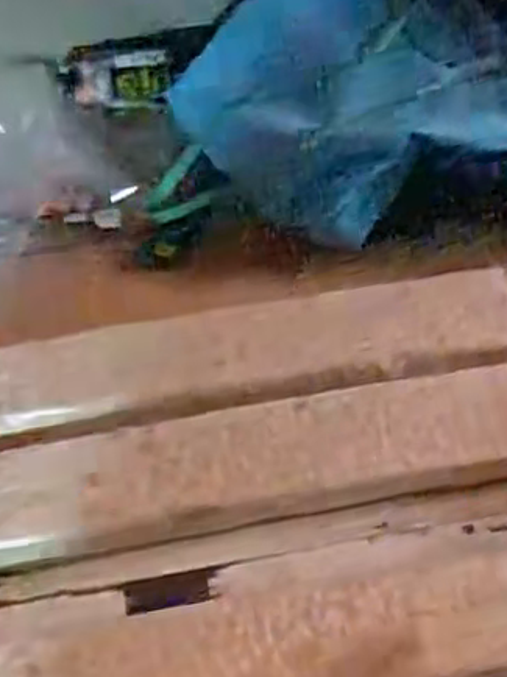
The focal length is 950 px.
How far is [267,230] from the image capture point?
74.8cm

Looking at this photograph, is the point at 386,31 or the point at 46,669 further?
the point at 386,31

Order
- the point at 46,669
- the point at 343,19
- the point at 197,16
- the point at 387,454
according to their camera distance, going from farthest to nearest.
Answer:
1. the point at 197,16
2. the point at 343,19
3. the point at 387,454
4. the point at 46,669

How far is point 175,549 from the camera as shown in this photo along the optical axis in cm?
55.9

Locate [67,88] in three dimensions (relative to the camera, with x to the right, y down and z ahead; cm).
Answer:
(-15.3, -20.6, 81.5)

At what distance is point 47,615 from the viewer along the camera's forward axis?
532mm

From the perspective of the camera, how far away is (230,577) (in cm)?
55.5

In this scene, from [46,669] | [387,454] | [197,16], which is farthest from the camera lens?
[197,16]

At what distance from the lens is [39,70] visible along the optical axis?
2.624 ft

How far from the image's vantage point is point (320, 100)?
729mm

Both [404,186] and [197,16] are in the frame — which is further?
[197,16]

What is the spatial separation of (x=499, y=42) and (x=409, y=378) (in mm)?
298

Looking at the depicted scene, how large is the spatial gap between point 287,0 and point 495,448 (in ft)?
1.248

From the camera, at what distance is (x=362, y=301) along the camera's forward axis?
634 mm

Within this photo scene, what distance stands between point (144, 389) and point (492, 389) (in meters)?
0.223

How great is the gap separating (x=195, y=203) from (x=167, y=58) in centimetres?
15.4

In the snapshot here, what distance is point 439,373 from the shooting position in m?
0.609

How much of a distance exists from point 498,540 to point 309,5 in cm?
42.5

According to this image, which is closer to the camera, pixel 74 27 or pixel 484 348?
pixel 484 348

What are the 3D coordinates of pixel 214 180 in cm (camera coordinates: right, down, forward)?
(-3.0, -12.1, 74.8)

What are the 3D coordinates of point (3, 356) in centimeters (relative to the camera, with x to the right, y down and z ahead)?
(-16.4, 1.2, 63.8)

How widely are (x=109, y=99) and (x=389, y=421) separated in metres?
0.409

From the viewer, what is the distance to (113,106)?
0.834m
